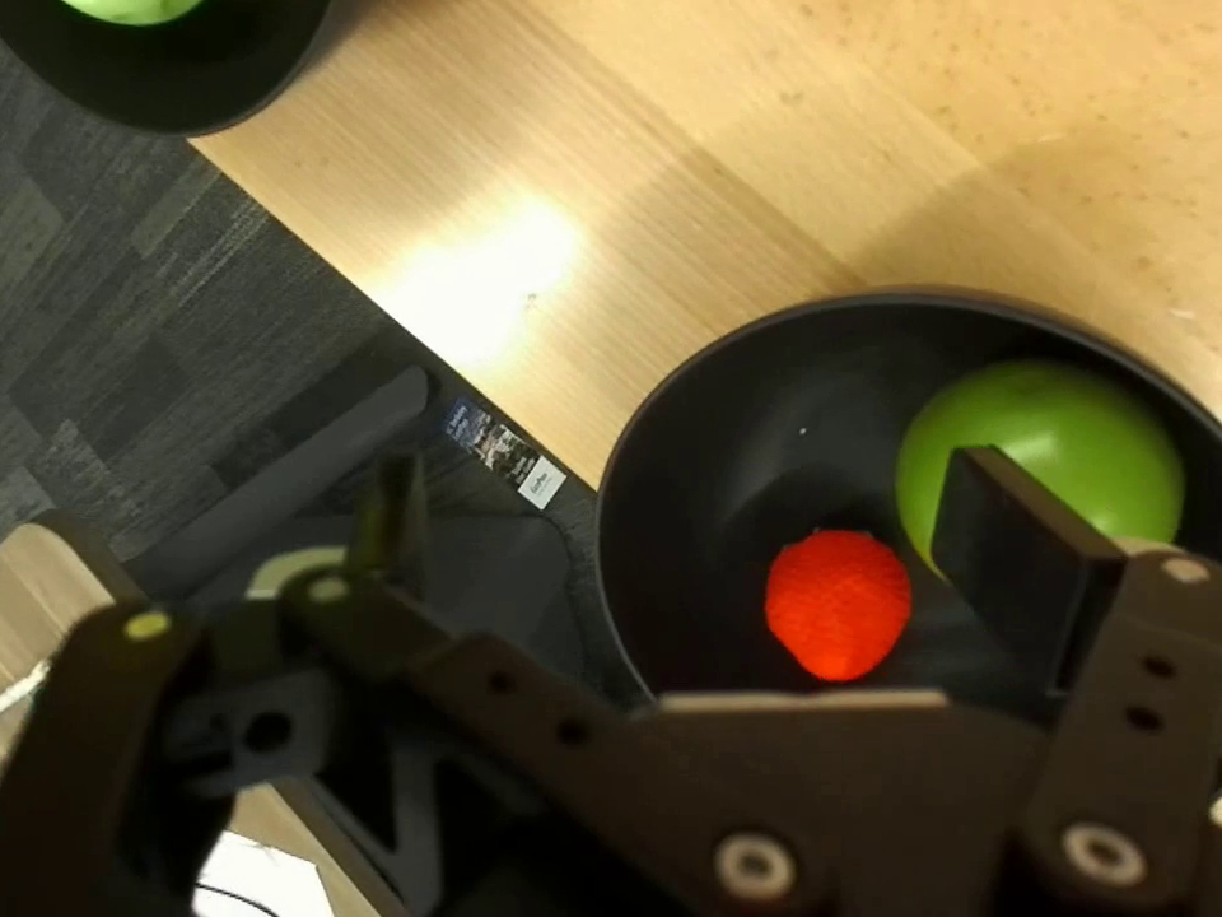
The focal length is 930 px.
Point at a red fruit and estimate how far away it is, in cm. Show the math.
Position in the image: (838, 577)
Edge pixels: (786, 548), (889, 650)
Size in pixels = √((889 - 786)² + (650 - 548)²) = 145 px
True size ≈ 4.4 cm
Distance = focal length · true size / size in pixels = 930 · 4.4 / 145 = 28.2 cm
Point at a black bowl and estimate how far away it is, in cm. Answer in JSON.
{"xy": [754, 460], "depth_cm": 30.1}
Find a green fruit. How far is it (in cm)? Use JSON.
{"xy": [1041, 409], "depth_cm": 21.6}
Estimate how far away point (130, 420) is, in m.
1.84
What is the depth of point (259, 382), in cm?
163.9
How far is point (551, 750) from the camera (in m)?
0.08
